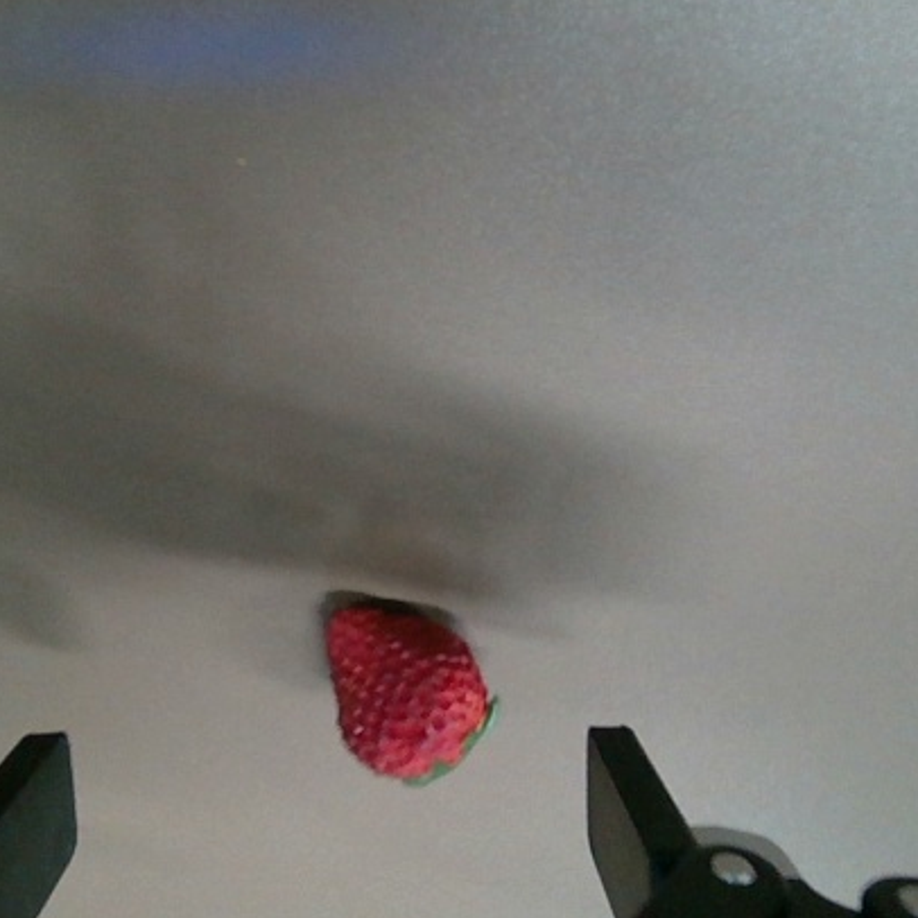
Range to the red strawberry (inches)? Round it. Number only.

7

Is the red strawberry right of the gripper or left of it?

right

